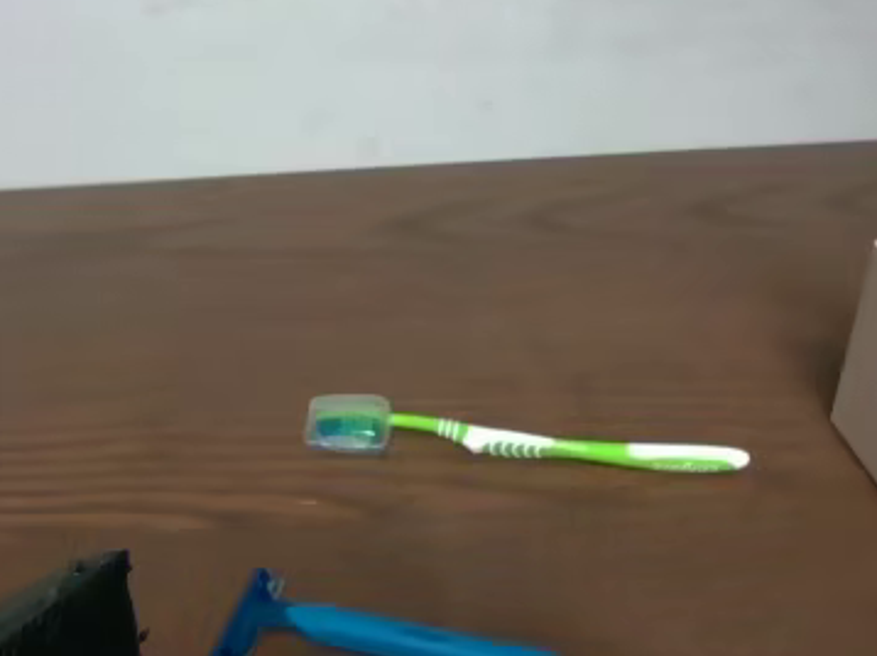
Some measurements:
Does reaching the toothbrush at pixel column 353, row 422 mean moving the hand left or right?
Left
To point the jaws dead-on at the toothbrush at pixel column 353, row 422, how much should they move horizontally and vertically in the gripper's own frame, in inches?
Left: 2.5 in, down: 5.0 in
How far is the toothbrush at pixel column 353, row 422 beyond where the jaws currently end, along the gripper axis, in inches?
8.6 in
